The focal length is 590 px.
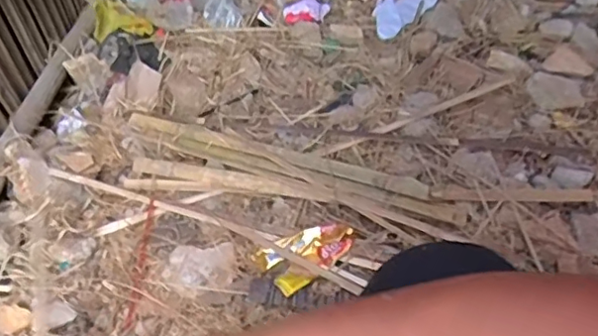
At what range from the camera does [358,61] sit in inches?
47.39

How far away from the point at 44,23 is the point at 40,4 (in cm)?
3.8

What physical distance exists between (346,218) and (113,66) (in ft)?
2.00

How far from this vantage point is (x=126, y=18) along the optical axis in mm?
1315

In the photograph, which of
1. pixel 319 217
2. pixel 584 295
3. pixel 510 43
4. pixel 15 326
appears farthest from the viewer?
pixel 510 43

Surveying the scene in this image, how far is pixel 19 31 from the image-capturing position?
44.97 inches

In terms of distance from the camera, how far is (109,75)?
48.28 inches

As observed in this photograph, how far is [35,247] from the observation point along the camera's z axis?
89.9 cm

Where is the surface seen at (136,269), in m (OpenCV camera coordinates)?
(-0.253, 0.157, 0.910)

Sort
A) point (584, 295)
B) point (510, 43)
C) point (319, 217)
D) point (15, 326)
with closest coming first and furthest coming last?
point (584, 295), point (15, 326), point (319, 217), point (510, 43)

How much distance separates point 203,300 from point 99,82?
1.838 ft

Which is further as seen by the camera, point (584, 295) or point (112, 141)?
point (112, 141)

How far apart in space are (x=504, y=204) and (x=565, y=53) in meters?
0.39

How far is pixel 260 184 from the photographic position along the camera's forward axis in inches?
39.00

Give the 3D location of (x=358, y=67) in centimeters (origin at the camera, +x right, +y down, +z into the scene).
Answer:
(12.1, -20.3, 119.6)

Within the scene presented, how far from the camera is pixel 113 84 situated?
46.27 inches

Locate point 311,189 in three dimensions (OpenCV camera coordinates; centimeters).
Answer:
(2.1, 3.7, 98.7)

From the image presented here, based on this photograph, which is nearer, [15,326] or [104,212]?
[15,326]

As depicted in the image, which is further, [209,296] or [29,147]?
[29,147]

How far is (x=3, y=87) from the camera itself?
1.08 meters

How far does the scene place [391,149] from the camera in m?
1.04

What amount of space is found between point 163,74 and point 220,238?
0.44 metres

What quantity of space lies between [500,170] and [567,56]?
31.2cm
